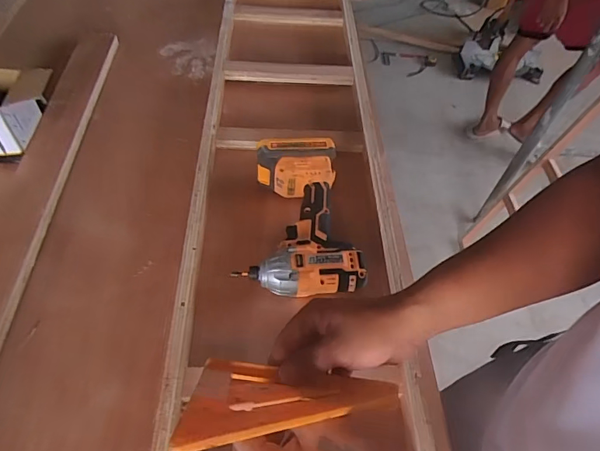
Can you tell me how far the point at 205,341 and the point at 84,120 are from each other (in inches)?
16.67

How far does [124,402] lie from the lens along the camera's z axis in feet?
1.501

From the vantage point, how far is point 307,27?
0.979m

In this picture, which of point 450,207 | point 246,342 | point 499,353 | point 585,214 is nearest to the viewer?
point 585,214

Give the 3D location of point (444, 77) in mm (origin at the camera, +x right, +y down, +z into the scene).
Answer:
(807, -823, 2403)

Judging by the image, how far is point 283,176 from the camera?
0.612 meters

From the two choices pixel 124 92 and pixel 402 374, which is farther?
pixel 124 92

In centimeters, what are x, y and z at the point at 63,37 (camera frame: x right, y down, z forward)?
(-51.0, -40.7, 93.0)

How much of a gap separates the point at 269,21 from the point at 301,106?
0.288m

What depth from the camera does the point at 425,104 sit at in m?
2.238

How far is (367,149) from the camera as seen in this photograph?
2.259ft

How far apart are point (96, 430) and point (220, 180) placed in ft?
1.203

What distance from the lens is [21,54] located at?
88.8 centimetres

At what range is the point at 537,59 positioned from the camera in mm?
2430

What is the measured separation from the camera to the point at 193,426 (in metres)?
0.241

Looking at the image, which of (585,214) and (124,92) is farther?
(124,92)

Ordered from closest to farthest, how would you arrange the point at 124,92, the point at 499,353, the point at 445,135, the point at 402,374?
the point at 402,374, the point at 499,353, the point at 124,92, the point at 445,135

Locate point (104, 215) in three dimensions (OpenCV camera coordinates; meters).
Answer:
(-0.280, -0.015, 0.617)

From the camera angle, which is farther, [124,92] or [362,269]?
[124,92]

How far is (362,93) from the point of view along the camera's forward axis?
79.6 centimetres

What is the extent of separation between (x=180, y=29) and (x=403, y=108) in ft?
4.766

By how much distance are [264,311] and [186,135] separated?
0.352 m

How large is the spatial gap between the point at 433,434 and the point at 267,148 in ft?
1.369
